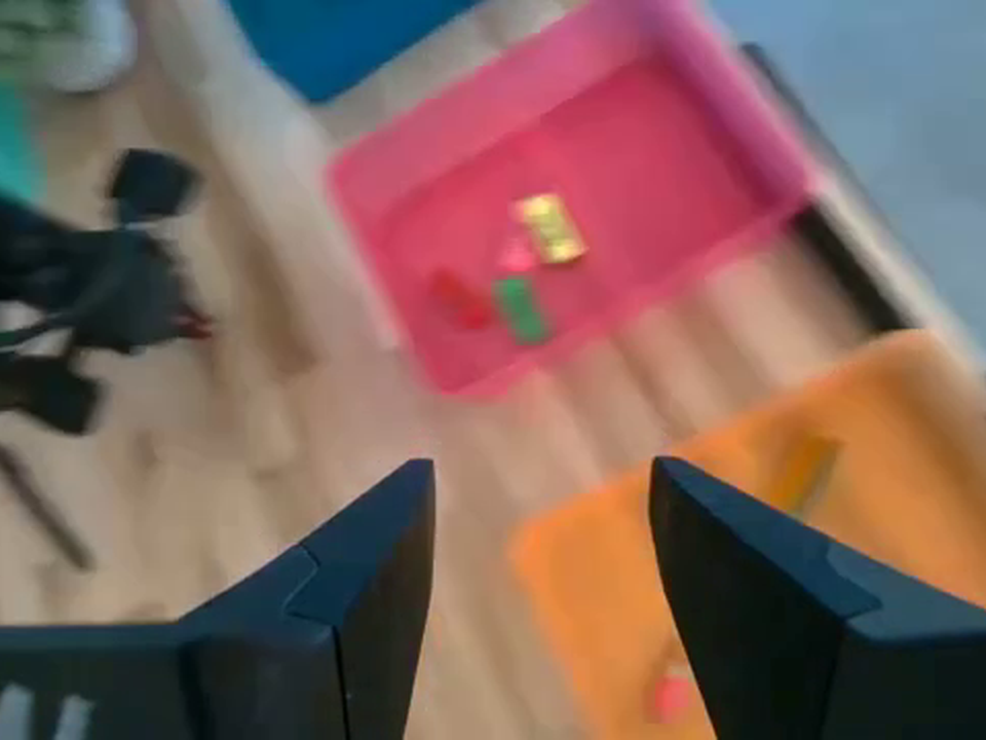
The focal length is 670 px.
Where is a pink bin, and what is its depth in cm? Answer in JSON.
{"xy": [613, 116], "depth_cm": 47.5}
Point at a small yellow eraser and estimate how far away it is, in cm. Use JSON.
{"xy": [541, 212], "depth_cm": 45.5}
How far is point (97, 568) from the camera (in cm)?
47.8
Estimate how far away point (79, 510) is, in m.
0.49
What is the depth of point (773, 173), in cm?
41.4
